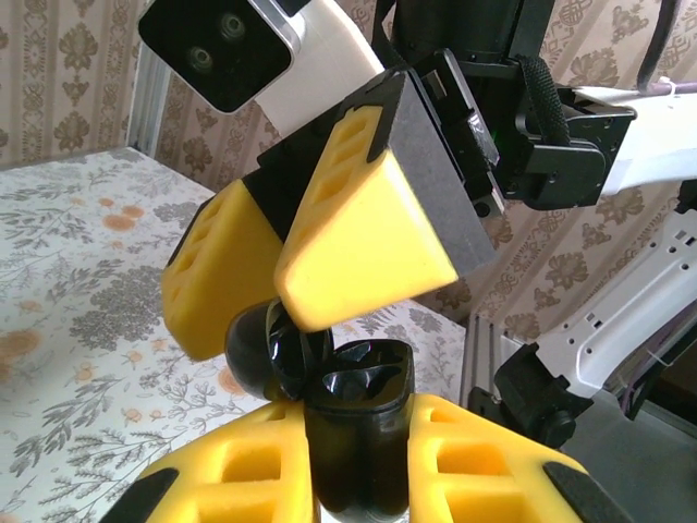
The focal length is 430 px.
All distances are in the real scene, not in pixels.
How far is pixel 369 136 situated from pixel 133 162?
2.531 ft

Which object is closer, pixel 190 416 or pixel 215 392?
pixel 190 416

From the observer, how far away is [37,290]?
44.5 centimetres

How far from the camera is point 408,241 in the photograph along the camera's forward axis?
9.1cm

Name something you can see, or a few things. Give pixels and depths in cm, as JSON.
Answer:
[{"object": "black charging case", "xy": [365, 430], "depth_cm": 7.1}]

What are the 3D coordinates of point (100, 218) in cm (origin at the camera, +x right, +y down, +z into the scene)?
(-35.0, -6.1, 58.5)

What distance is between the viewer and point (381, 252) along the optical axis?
0.295 ft

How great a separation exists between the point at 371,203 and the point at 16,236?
57.2 cm

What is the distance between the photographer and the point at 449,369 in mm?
622

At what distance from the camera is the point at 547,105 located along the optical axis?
21.0 centimetres

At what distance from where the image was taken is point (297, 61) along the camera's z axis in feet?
0.508

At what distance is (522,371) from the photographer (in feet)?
1.520

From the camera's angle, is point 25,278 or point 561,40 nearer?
point 25,278

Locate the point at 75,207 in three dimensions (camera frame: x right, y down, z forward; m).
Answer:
(-0.384, -0.076, 0.583)

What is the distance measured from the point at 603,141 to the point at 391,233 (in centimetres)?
20.4

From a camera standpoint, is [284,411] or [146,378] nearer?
[284,411]

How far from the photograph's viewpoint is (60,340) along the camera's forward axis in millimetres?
407

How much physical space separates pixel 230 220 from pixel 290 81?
0.059 metres
